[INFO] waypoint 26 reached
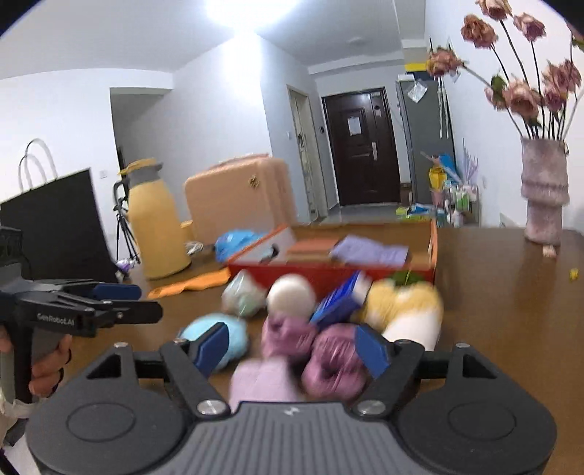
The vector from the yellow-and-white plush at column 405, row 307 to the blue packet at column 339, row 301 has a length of 7.7 centimeters.
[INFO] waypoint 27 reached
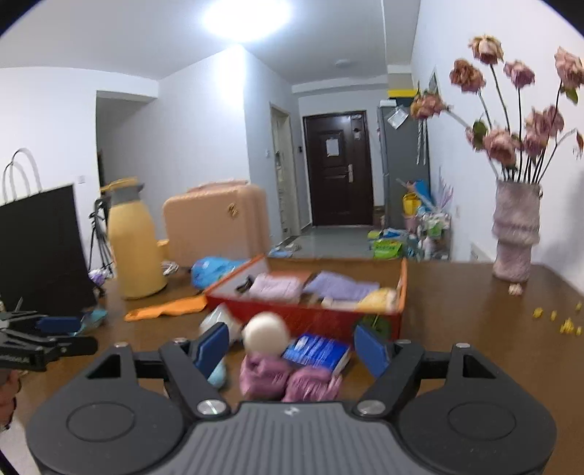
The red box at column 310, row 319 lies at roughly 38.7 centimeters from the camera.
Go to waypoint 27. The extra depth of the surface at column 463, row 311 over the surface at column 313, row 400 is 17.9 centimeters.
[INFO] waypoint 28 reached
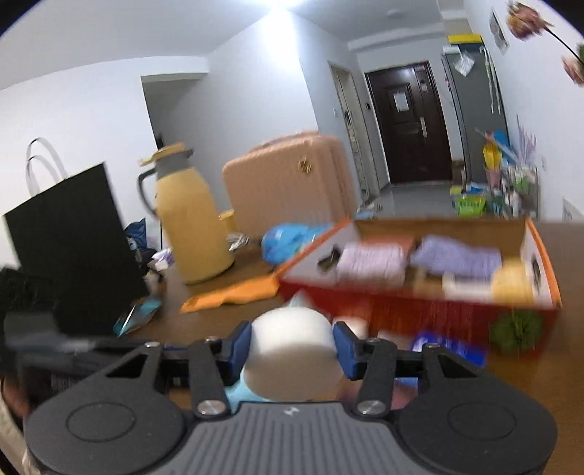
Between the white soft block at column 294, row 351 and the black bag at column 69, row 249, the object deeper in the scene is the black bag.
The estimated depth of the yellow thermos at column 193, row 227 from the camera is 56.5 centimeters.
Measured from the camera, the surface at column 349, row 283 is 40.2 centimeters away.
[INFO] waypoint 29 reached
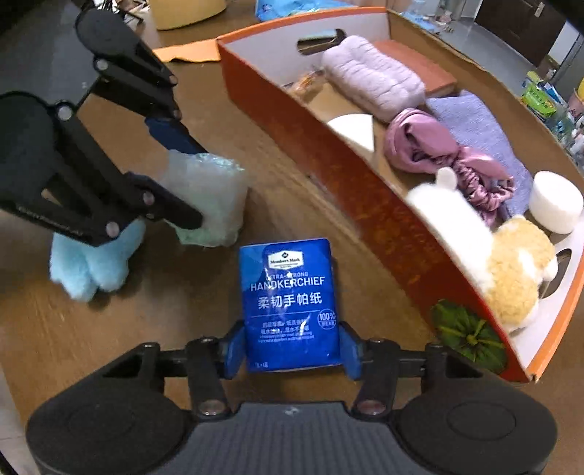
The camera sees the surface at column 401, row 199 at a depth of 11.7 centimeters.
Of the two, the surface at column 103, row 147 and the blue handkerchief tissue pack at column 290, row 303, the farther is the surface at column 103, row 147.
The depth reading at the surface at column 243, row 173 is 15.7 centimeters.
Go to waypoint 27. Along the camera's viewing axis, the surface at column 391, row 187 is 289.9 centimeters out.
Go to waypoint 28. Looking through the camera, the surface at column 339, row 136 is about 302.9 centimeters away.
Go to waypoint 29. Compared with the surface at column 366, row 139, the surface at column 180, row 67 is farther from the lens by 7.2 centimeters.
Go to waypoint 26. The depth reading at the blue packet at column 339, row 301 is 30.8 centimeters.
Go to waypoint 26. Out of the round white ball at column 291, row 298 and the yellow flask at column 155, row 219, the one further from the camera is the yellow flask.
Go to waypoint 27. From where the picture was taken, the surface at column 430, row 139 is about 242.7 centimeters away.
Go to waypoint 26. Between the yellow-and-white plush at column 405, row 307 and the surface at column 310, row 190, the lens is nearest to the yellow-and-white plush at column 405, row 307.
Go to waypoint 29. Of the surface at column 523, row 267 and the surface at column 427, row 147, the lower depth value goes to the surface at column 523, row 267.
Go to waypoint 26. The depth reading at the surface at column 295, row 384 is 26.2 centimeters.
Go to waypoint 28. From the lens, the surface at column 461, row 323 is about 21.5 centimeters away.
